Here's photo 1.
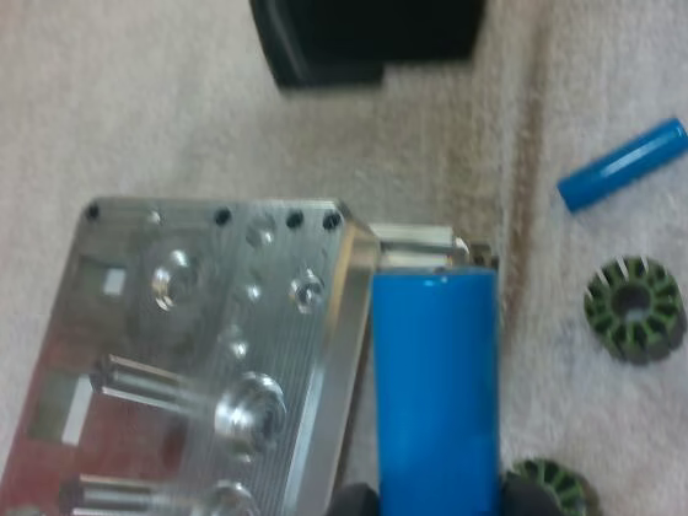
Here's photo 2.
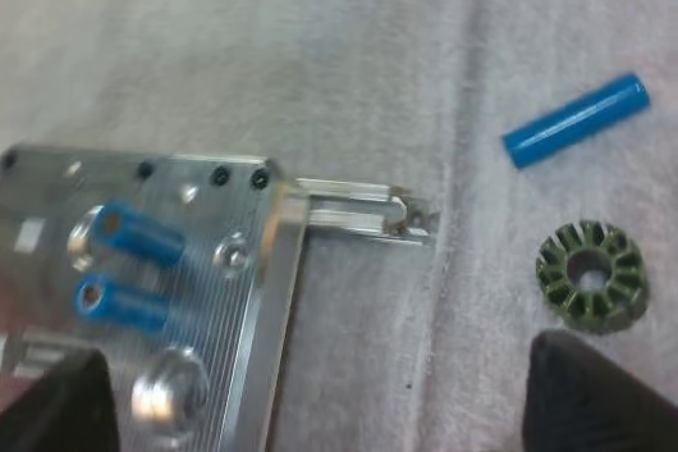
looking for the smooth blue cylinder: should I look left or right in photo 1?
right
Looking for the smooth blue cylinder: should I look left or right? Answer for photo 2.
right
